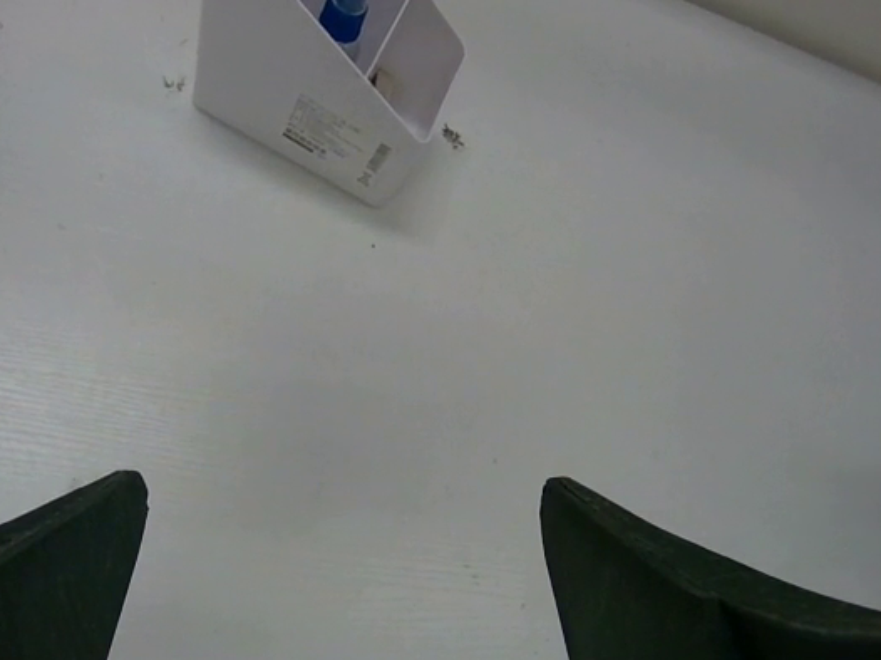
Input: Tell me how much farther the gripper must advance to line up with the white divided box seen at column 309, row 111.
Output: 0.296 meters.
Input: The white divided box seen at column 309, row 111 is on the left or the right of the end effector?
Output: Left.
